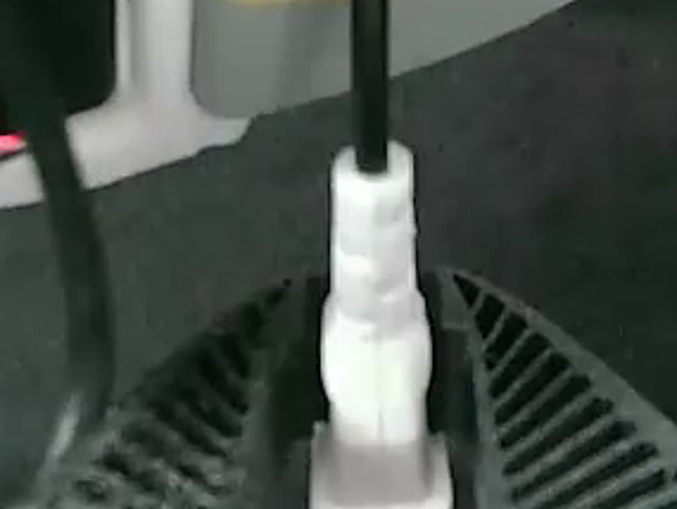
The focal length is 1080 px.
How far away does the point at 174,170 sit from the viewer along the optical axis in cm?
24.7

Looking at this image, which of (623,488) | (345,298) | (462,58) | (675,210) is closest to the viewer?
(623,488)

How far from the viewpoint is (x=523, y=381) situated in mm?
108

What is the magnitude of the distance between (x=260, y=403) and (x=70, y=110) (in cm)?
3.3

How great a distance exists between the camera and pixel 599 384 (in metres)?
0.106

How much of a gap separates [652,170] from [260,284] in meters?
0.085

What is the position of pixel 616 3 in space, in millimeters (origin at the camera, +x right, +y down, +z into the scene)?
(61, -55, 232)

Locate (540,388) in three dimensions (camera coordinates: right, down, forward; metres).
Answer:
(0.020, 0.014, 0.110)

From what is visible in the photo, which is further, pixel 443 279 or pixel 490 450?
pixel 443 279

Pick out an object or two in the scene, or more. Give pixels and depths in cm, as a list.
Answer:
- white two-prong plug [367,400]: 11.6 cm

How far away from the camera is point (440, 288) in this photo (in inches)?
5.00

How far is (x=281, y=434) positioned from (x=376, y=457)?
0.014 meters

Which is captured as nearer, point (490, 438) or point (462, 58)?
point (490, 438)

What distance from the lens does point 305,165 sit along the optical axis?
0.238 metres

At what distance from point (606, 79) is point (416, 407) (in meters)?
0.129

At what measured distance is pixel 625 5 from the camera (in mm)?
231

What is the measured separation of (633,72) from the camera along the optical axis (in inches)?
8.82

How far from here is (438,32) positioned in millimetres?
99
